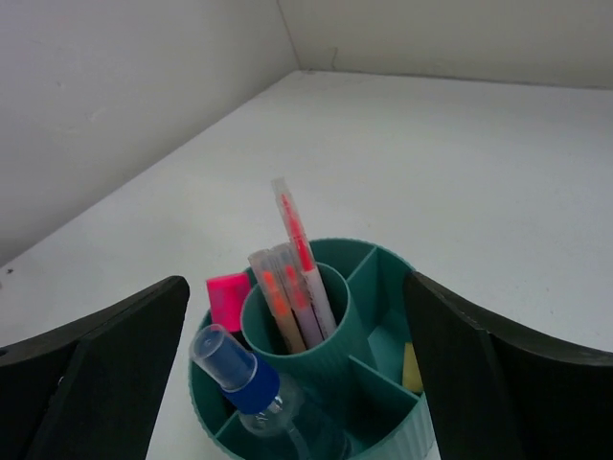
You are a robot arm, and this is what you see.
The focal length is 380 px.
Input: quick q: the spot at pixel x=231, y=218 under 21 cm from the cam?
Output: Nope.
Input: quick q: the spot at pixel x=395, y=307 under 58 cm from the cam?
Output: Yep.
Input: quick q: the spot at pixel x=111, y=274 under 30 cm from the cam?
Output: Nope.
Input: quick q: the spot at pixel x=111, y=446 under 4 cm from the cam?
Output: Nope.
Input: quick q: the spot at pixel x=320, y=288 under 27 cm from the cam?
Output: Yep.
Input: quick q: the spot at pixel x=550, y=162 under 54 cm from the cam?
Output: Yep.
